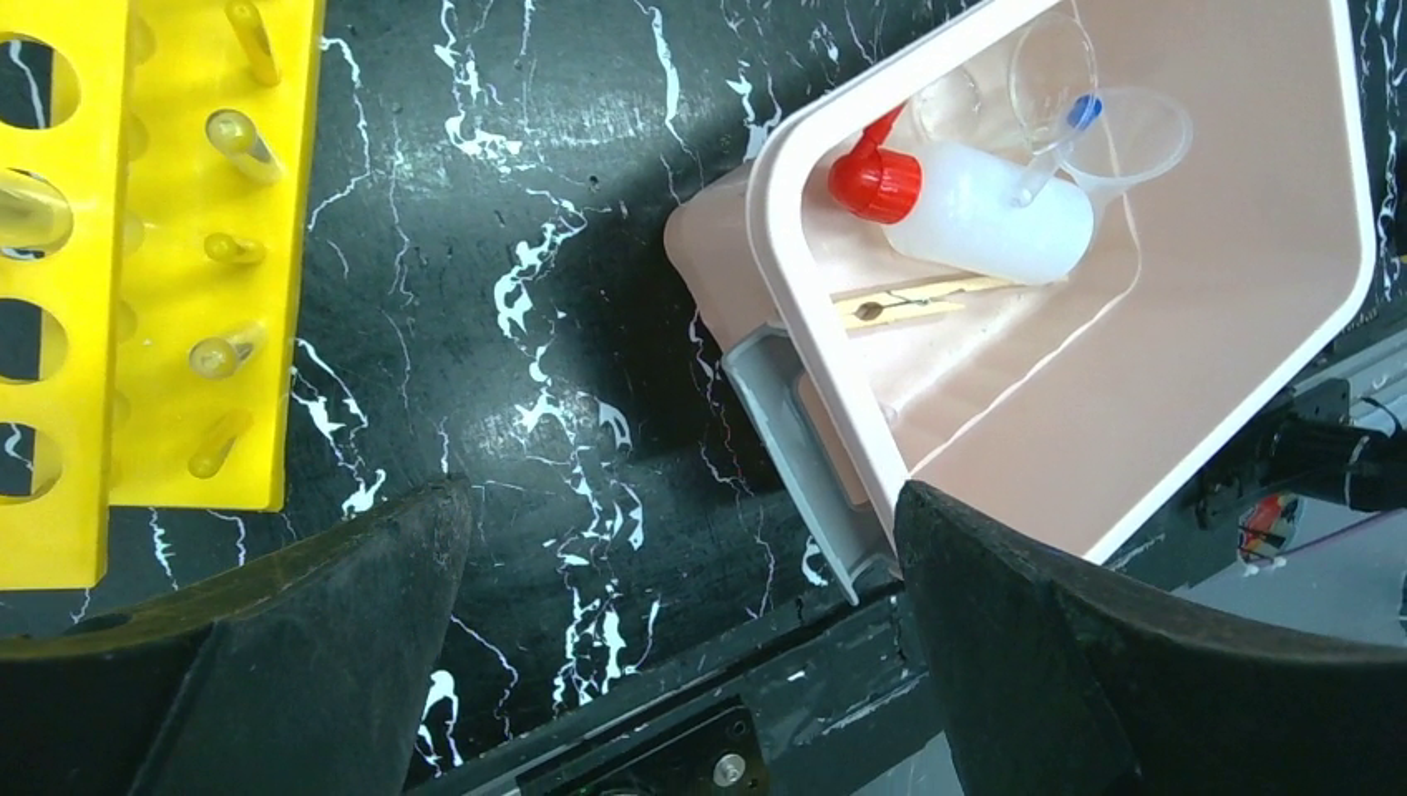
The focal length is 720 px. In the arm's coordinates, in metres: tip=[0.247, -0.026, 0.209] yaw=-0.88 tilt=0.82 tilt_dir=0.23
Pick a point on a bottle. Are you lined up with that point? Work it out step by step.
Bottle: pixel (934, 191)
Where the gripper would land if it went straight down: (497, 379)
Gap right in the picture: about 0.198 m
Gap up in the picture: about 0.087 m
Picture right, in the arm's axes = (cos(yaw), sin(yaw)) = (cos(-0.88), sin(-0.88)) = (0.637, -0.771)
Picture up, in the arm's axes = (-sin(yaw), cos(yaw)) = (0.771, 0.637)
Move = gap right * picture right + gap up * picture up = 0.198 * (0.637, -0.771) + 0.087 * (0.771, 0.637) = (0.193, -0.097) m
New position = tip + move = (0.247, -0.026) + (0.193, -0.097) = (0.440, -0.123) m
Length of the move = sqrt(0.193^2 + (-0.097)^2) = 0.216 m
Lined up (within 0.02 m)? 0.216 >= 0.02, so no
